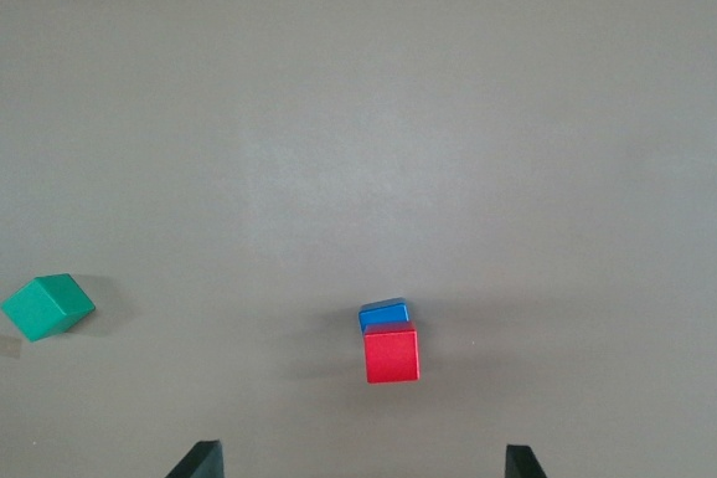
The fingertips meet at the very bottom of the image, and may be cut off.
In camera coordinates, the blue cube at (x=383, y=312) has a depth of 50 centimetres.
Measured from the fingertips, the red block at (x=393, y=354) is 29 centimetres away.
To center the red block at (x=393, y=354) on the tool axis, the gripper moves 1 centimetre to the right and 4 centimetres down.
